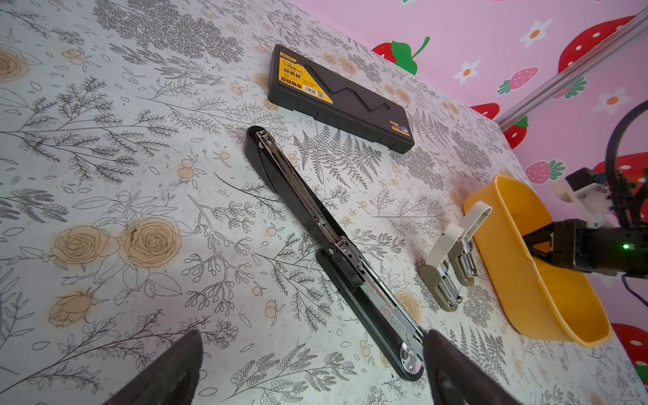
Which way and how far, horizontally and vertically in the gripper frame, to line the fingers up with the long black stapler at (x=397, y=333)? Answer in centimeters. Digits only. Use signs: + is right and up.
(8.7, -12.2)
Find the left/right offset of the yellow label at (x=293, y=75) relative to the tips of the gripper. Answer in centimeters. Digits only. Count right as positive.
-2.4
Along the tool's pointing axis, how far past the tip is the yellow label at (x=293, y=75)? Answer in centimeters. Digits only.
28.9
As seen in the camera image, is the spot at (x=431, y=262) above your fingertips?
yes
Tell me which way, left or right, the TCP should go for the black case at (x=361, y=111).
right
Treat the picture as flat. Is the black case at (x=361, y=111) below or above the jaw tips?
above
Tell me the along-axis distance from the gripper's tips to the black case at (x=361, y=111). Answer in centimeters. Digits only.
31.2
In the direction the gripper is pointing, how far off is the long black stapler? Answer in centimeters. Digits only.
9.4
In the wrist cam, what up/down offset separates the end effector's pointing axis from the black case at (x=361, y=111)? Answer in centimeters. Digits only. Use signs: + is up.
6.0
